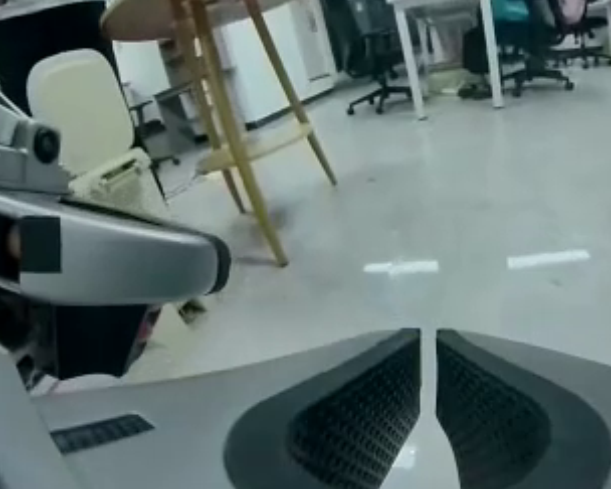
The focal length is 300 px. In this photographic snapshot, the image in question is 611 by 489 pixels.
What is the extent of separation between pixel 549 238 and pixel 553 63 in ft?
10.972

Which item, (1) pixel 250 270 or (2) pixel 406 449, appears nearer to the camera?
(2) pixel 406 449

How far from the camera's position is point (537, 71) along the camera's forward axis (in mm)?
1494

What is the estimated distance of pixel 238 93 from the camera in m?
3.297

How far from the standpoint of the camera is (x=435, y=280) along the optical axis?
593 millimetres

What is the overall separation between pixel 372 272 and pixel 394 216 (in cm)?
23.8

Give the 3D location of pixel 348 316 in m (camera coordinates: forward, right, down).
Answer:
(0.619, 0.081, 0.145)

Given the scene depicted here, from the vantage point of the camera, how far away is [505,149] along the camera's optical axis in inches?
37.38

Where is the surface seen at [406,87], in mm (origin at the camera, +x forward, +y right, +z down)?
(2281, 799, -1341)

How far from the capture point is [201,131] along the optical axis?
3650 millimetres

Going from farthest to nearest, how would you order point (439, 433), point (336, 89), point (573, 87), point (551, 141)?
point (336, 89)
point (573, 87)
point (551, 141)
point (439, 433)

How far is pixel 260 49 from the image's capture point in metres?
3.327

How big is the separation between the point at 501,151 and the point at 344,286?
824mm

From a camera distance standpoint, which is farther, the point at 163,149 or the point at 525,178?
the point at 163,149

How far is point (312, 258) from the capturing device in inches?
33.13

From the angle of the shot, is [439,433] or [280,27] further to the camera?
[280,27]

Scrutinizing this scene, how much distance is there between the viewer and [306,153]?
5.863ft

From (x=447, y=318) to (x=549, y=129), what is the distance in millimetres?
1105

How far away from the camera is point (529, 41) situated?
4.390ft

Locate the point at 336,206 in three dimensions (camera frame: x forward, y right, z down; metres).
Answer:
(1.054, 0.103, -0.129)

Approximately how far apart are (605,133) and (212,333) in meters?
1.514

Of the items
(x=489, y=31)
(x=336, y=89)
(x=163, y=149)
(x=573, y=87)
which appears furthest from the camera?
(x=336, y=89)

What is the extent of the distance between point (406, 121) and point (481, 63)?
79.8cm
